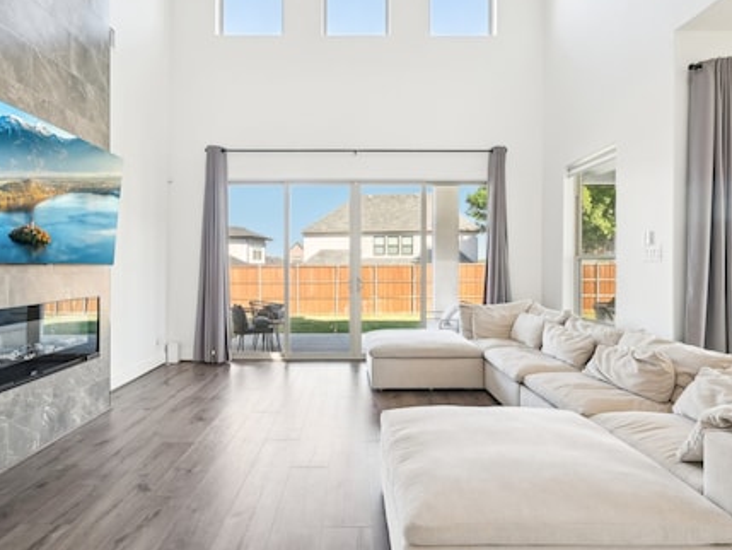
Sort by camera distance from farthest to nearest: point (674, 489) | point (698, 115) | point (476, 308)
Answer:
1. point (476, 308)
2. point (698, 115)
3. point (674, 489)

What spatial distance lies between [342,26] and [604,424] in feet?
18.3

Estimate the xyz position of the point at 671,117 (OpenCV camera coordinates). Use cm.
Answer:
(208, -108, 379)

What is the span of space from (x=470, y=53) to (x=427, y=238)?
2.27m

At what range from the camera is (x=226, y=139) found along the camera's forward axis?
6.55 meters

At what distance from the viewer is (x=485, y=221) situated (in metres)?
6.73

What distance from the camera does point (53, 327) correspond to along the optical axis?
365 centimetres

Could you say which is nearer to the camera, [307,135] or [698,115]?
[698,115]

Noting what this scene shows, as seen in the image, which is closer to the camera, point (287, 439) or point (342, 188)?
point (287, 439)

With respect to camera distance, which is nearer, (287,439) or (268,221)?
(287,439)

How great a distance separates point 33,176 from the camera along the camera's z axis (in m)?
3.11

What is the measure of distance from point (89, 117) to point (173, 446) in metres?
2.46

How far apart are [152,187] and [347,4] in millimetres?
3224

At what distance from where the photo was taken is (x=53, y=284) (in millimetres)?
3624

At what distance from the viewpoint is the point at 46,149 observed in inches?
127

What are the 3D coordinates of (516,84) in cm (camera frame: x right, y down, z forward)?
(181, -230, 665)

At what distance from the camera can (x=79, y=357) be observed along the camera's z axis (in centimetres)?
394

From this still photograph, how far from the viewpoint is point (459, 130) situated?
6639 mm

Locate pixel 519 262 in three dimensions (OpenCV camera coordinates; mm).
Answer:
(1855, -161, 6745)

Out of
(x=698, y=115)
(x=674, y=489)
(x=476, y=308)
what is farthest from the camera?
(x=476, y=308)

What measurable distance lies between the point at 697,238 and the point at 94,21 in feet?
14.8

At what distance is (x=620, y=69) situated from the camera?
4.56 meters

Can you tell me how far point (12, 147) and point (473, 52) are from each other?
208 inches
